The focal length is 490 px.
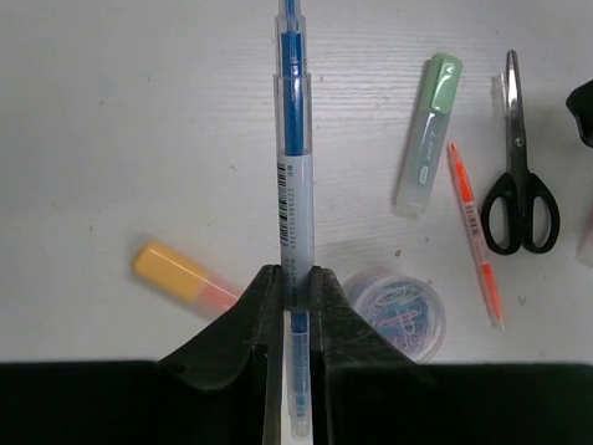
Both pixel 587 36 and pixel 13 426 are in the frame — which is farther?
pixel 587 36

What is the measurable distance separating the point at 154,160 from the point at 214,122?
4.7 centimetres

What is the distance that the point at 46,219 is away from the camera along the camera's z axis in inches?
12.27

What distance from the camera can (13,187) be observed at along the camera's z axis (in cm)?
30.9

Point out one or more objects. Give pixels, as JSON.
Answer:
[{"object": "slim clear blue-ink pen", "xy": [294, 142]}]

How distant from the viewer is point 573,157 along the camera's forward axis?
37.3 centimetres

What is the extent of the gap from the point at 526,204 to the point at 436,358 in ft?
0.440

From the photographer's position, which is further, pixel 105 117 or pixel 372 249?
pixel 372 249

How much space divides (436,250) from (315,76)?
0.502 ft

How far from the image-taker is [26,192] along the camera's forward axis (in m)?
0.310

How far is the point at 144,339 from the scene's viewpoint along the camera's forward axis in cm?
32.1

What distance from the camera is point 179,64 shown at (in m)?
0.325

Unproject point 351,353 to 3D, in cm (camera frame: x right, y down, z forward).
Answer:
(0.9, 2.2, 8.1)

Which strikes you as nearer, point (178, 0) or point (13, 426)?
point (13, 426)

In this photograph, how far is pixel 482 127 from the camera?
36.1 cm

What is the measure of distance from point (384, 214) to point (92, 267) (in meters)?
0.199

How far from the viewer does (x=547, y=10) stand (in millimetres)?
370

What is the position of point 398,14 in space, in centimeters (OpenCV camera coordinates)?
(7.4, -15.2, 35.0)
